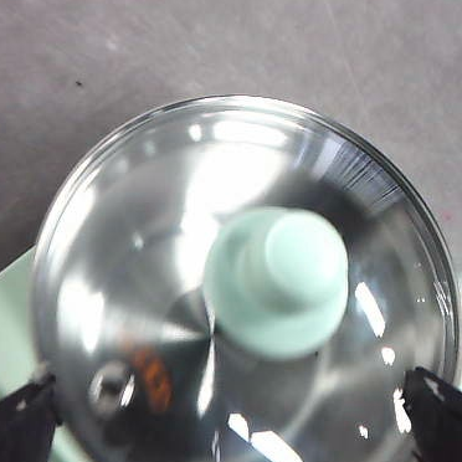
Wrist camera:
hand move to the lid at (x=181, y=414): left 19 mm, down 49 mm, forward 57 mm
